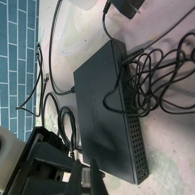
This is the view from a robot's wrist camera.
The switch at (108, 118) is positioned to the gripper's right.
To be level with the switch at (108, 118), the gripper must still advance 0.058 m.
